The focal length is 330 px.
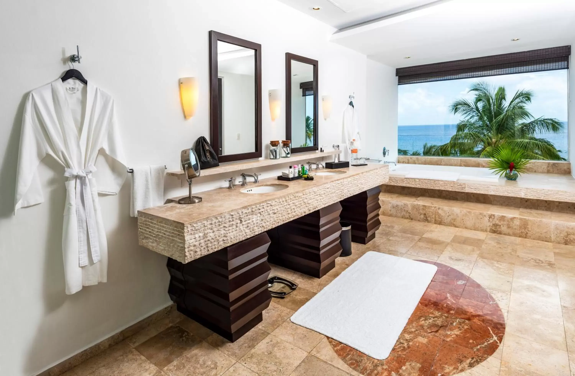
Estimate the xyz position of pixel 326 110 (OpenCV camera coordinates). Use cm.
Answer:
(47, -92, 394)

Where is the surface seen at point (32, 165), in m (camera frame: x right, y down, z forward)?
(-1.27, -0.11, 1.65)

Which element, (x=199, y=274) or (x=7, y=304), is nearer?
(x=7, y=304)

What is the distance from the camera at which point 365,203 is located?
3.73 metres

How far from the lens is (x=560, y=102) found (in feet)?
21.7

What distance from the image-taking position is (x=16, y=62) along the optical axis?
5.28 ft

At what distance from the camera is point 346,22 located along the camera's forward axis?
378 cm

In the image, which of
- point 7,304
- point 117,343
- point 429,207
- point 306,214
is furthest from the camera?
point 429,207

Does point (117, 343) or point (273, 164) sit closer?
point (117, 343)

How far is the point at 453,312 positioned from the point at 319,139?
2.27 meters

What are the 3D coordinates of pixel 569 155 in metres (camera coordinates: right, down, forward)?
(4.61, -0.53, 5.42)

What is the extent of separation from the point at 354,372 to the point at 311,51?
3.12m

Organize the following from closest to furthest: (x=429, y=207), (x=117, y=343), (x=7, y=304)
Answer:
(x=7, y=304)
(x=117, y=343)
(x=429, y=207)

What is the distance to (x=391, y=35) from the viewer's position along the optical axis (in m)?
3.89

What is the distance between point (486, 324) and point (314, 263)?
134 centimetres

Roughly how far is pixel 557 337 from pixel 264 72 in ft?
9.56

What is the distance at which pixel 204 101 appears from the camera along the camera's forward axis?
2.52 meters

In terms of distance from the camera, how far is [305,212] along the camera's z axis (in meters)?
2.63

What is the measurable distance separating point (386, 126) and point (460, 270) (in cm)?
373

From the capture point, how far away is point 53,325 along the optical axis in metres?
1.83

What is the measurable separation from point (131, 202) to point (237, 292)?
87cm

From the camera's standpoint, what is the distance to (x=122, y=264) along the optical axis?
7.04ft

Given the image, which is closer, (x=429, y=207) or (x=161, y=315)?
(x=161, y=315)
